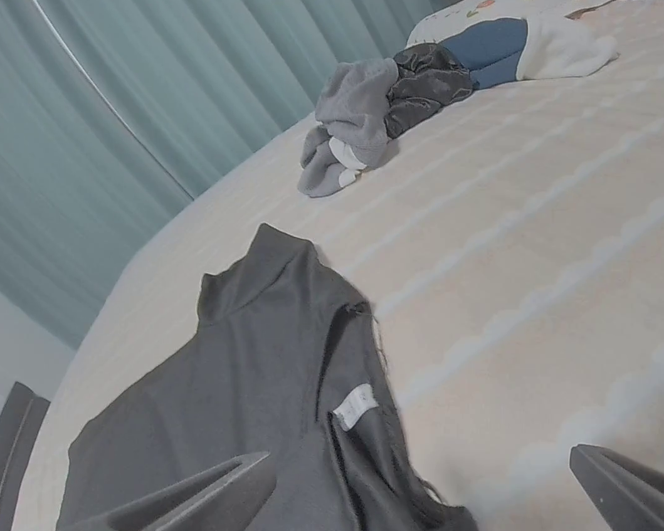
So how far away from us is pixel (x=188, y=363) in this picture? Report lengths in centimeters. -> approx. 37.4 cm
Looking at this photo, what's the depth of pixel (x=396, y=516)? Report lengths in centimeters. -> approx. 12.5 cm
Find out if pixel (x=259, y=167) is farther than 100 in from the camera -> no
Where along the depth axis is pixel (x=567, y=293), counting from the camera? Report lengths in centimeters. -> approx. 15.5 cm
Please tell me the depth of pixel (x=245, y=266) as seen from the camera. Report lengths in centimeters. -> approx. 42.1 cm
